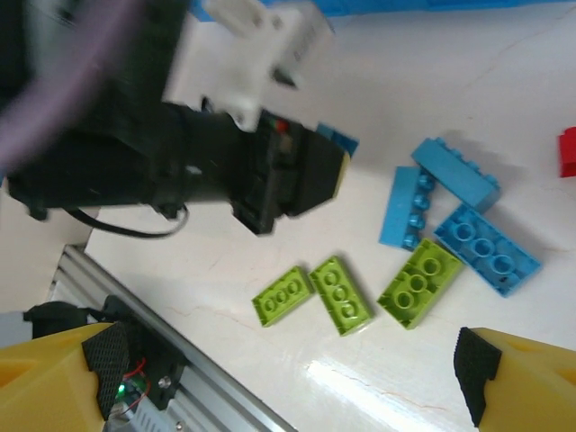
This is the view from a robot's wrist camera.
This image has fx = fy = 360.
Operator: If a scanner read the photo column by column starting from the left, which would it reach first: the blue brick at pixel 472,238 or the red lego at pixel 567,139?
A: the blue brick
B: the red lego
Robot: A: the blue brick
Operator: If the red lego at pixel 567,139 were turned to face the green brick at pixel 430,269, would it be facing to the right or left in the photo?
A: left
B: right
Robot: A: left
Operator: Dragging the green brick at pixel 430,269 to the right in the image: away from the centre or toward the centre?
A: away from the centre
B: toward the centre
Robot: A: away from the centre
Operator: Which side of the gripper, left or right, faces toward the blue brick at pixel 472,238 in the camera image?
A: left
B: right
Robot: B: right
